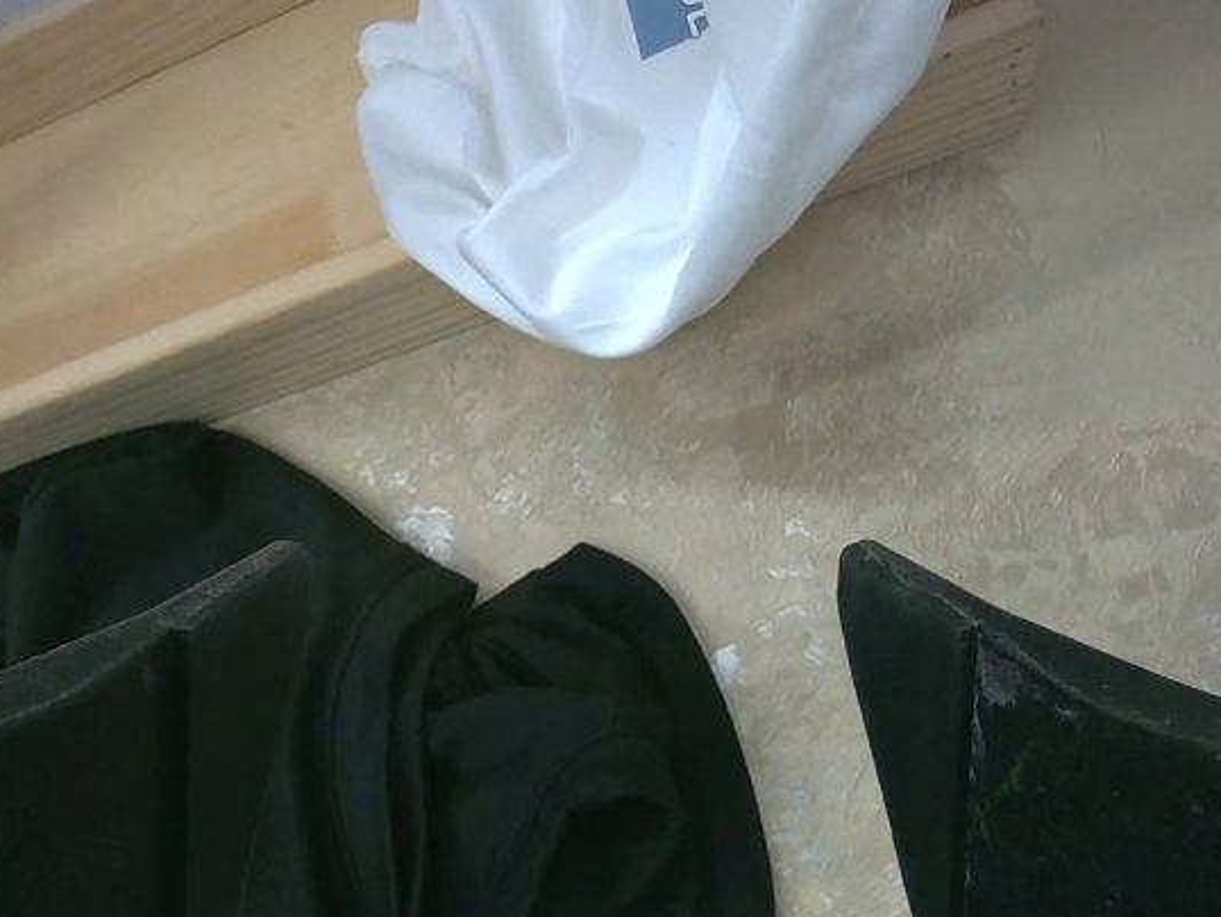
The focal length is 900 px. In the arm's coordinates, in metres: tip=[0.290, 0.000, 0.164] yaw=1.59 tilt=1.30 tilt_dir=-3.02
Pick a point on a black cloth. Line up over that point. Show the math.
Black cloth: at (491, 800)
Going straight down, the gripper lands at: (734, 687)
Offset right in the image ≈ -0.061 m
Offset up in the image ≈ -0.035 m
Image right, in the arm's axes = (cos(yaw), sin(yaw)) = (cos(1.59), sin(1.59)) = (-0.019, 1.000)
Image up, in the arm's axes = (-sin(yaw), cos(yaw)) = (-1.000, -0.019)
Move = offset right × image right + offset up × image up = -0.061 × (-0.019, 1.000) + (-0.035) × (-1.000, -0.019) = (0.036, -0.060) m
Target = tip + move = (0.290, 0.000) + (0.036, -0.060) = (0.326, -0.060) m
Distance to move = √(0.036² + (-0.060)²) = 0.070 m
Already lined up (within 0.02 m)? 0.070 ≥ 0.02, so no
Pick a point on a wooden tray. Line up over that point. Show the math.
Wooden tray: at (135, 232)
Going straight down, the gripper lands at: (734, 687)
Offset right in the image ≈ -0.279 m
Offset up in the image ≈ 0.229 m
Image right, in the arm's axes = (cos(yaw), sin(yaw)) = (cos(1.59), sin(1.59)) = (-0.019, 1.000)
Image up, in the arm's axes = (-sin(yaw), cos(yaw)) = (-1.000, -0.019)
Move = offset right × image right + offset up × image up = -0.279 × (-0.019, 1.000) + 0.229 × (-1.000, -0.019) = (-0.224, -0.283) m
Target = tip + move = (0.290, 0.000) + (-0.224, -0.283) = (0.066, -0.283) m
Distance to move = √((-0.224)² + (-0.283)²) = 0.361 m
Already lined up (within 0.02 m)? 0.361 ≥ 0.02, so no
